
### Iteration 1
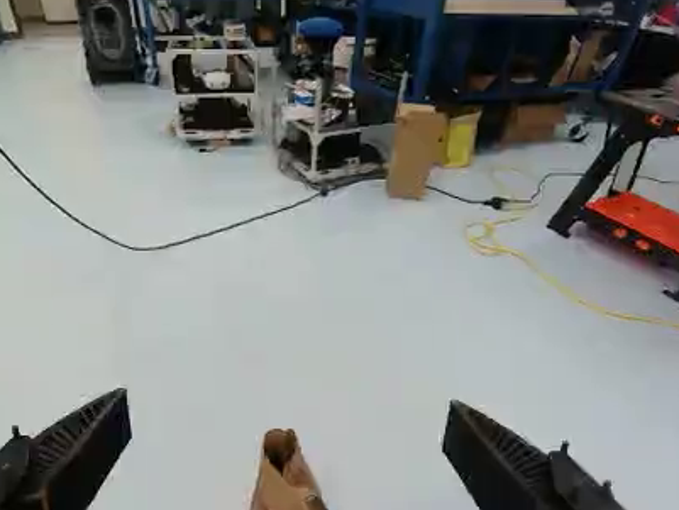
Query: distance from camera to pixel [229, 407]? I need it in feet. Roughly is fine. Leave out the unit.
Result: 4
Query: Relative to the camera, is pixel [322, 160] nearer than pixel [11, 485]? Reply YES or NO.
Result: NO
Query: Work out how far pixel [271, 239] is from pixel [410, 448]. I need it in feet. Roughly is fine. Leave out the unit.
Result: 4
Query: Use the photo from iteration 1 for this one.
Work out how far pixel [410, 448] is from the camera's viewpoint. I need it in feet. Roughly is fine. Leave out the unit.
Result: 4

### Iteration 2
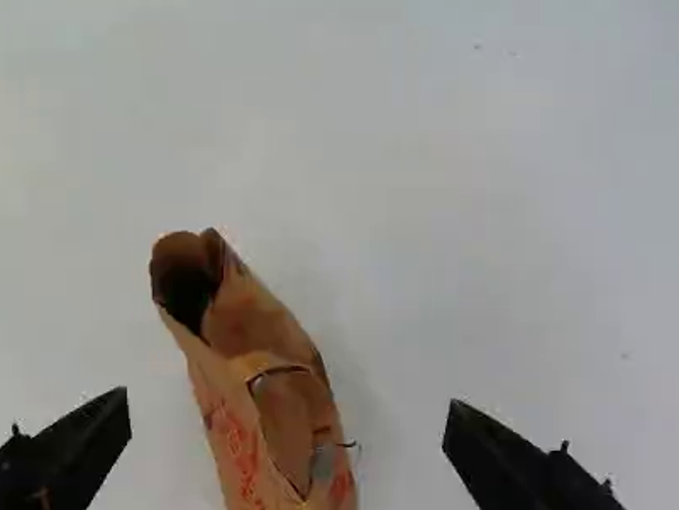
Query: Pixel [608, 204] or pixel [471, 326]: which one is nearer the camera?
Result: pixel [471, 326]
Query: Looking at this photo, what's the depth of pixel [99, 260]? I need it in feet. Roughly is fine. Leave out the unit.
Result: 2
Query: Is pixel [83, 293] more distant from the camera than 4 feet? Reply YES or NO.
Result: NO

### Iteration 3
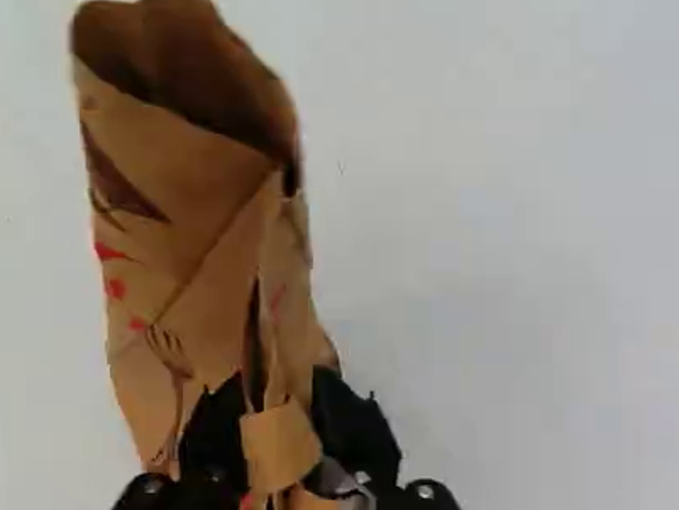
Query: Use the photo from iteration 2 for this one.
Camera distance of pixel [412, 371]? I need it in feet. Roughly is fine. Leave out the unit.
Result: 2
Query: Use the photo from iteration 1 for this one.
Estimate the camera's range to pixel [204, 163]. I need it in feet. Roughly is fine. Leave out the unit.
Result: 8
